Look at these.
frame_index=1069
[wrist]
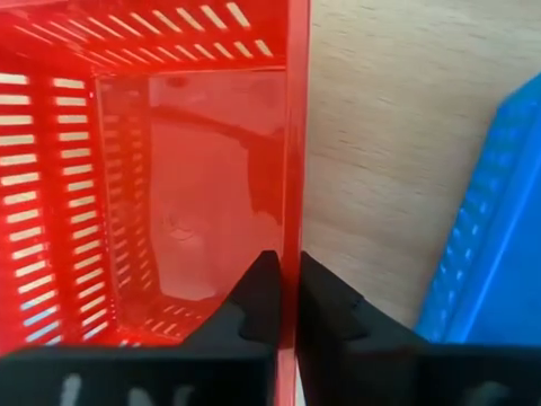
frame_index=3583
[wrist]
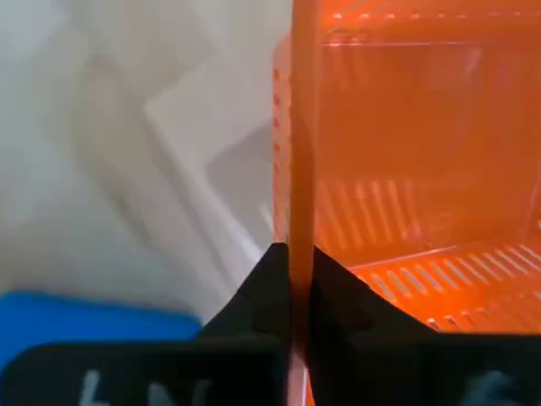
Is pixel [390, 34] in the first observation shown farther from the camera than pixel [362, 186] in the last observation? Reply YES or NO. NO
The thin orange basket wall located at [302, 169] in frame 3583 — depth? 7.9 centimeters
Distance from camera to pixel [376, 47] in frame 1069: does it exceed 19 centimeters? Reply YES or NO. NO
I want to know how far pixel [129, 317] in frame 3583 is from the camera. 21.6 centimeters
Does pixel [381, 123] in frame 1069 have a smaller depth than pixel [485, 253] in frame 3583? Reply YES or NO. YES
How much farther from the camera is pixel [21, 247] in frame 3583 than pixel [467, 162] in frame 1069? 5.3 centimeters
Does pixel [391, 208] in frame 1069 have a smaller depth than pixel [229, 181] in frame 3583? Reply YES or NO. YES
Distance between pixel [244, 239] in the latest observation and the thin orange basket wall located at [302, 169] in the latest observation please 13.1 centimeters
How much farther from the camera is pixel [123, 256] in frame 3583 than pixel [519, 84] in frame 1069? 6.9 centimeters
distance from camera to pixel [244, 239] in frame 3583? 20.5 centimeters
